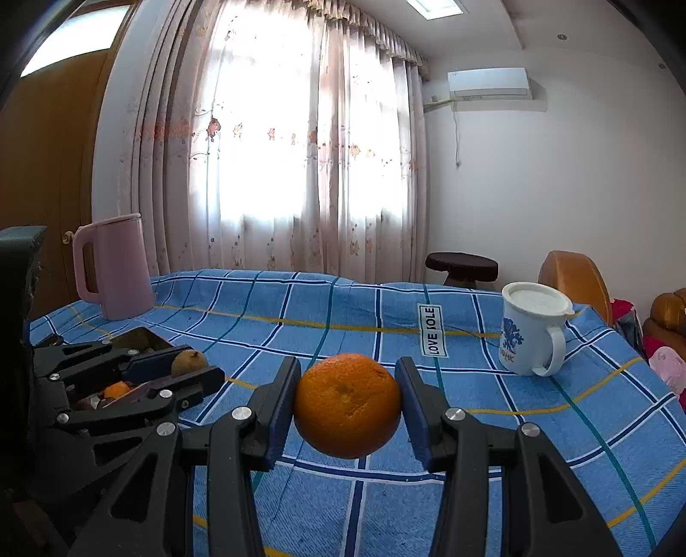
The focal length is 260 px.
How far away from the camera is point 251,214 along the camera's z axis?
49.08 inches

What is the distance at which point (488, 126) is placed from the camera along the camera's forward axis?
1772 mm

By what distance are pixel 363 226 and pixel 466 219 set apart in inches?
42.47

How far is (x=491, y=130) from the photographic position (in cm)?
177.1

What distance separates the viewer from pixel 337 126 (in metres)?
1.40

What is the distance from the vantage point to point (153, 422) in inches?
3.43

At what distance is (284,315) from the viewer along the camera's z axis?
0.41 m

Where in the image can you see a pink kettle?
(112, 268)

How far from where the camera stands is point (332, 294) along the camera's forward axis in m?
0.42

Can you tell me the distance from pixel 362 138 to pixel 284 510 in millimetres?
1948

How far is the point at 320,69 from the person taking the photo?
3.818 feet

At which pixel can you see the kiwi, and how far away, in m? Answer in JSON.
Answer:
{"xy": [189, 362], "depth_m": 0.141}

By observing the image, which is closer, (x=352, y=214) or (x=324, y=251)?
(x=324, y=251)

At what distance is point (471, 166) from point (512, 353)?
7.730ft

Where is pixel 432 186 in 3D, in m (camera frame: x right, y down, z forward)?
(0.848, -1.064, 2.330)

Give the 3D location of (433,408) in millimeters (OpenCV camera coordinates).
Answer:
(29, 37, 77)

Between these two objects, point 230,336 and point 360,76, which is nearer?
point 230,336

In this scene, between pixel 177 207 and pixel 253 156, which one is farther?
pixel 253 156

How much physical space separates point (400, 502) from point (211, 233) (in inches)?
47.79
